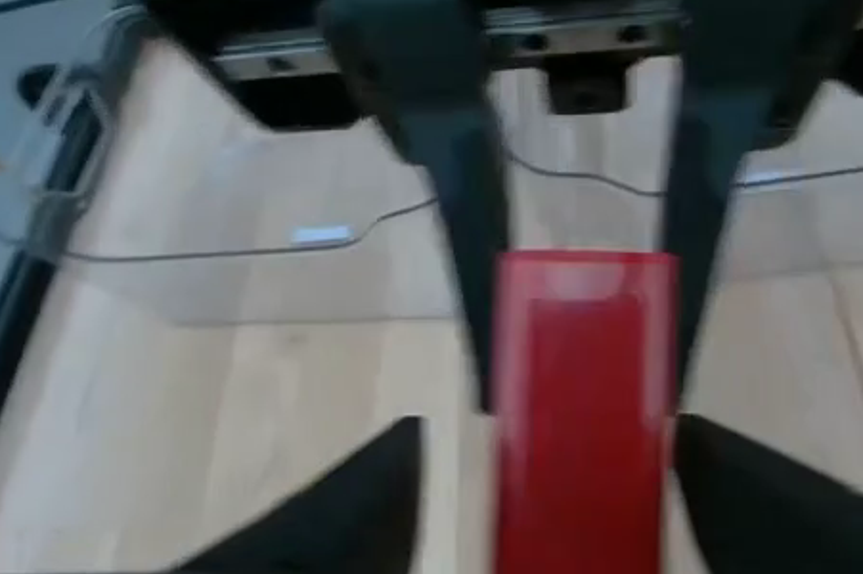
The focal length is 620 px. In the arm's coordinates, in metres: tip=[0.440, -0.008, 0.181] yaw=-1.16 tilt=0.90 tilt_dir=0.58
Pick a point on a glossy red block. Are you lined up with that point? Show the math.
Glossy red block: at (584, 331)
Going straight down, the gripper lands at: (546, 435)
Gap right in the picture ~ 0.008 m
Gap up in the picture ~ 0.012 m
Picture right, in the arm's axes = (cos(yaw), sin(yaw)) = (cos(-1.16), sin(-1.16)) = (0.399, -0.917)
Picture up, in the arm's axes = (-sin(yaw), cos(yaw)) = (0.917, 0.399)
Move = gap right * picture right + gap up * picture up = 0.008 * (0.399, -0.917) + 0.012 * (0.917, 0.399) = (0.014, -0.003) m
Goal = tip + move = (0.440, -0.008) + (0.014, -0.003) = (0.454, -0.011) m
Distance to move = sqrt(0.014**2 + (-0.003)**2) = 0.014 m
Lined up (within 0.02 m)? 0.014 < 0.02, so yes
